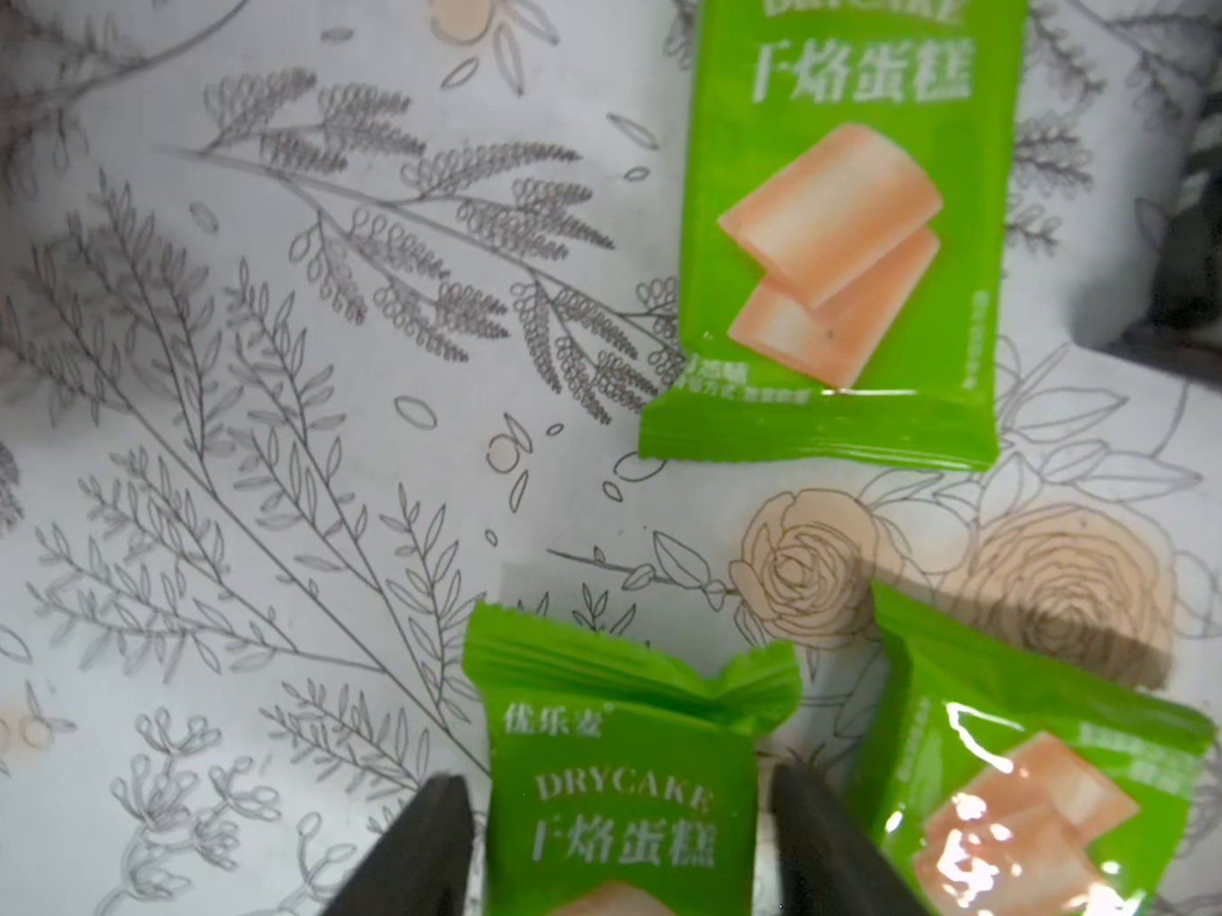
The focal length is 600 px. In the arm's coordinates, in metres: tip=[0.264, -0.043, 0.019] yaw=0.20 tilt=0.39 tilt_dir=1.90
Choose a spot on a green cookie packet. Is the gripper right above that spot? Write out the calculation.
Green cookie packet: pixel (606, 852)
Where the gripper would land: (613, 797)
Gap right in the picture ~ -0.001 m
Gap up in the picture ~ -0.002 m
Picture right, in the arm's axes = (cos(yaw), sin(yaw)) = (cos(0.20), sin(0.20)) = (0.980, 0.199)
Picture up, in the arm's axes = (-sin(yaw), cos(yaw)) = (-0.199, 0.980)
Move = gap right * picture right + gap up * picture up = -0.001 * (0.980, 0.199) + (-0.002) * (-0.199, 0.980) = (-0.001, -0.002) m
New position = tip + move = (0.264, -0.043) + (-0.001, -0.002) = (0.263, -0.045) m
Distance to move = sqrt((-0.001)**2 + (-0.002)**2) = 0.002 m
Lined up (within 0.02 m)? 0.002 < 0.02, so yes
